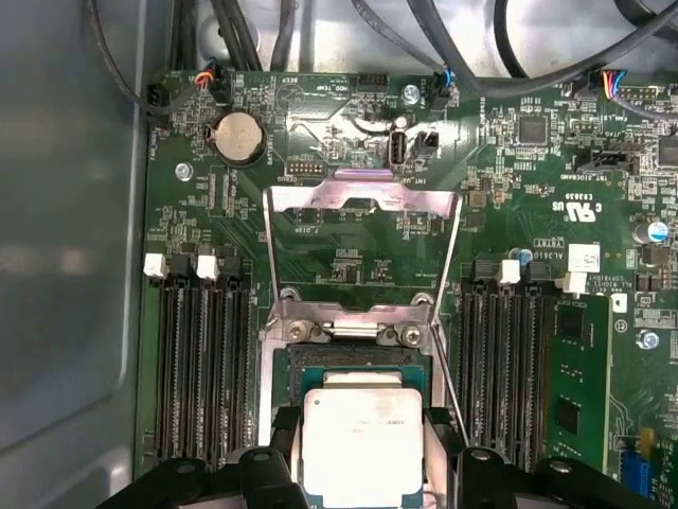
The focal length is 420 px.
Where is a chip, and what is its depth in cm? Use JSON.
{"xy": [531, 126], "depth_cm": 17.5}
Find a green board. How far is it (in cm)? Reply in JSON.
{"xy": [512, 154], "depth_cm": 17.5}
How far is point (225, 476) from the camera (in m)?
0.11
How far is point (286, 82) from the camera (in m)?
0.18
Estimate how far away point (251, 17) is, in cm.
19.6
